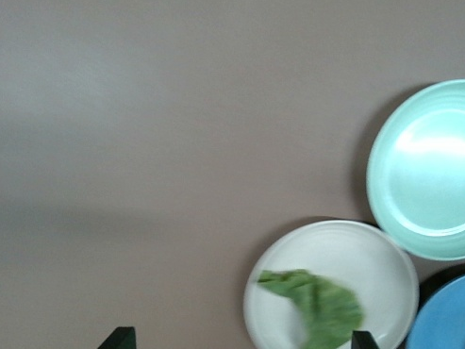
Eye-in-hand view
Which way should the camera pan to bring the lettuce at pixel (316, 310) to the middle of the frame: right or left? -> Right.
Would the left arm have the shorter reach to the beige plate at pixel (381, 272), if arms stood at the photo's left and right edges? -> No.
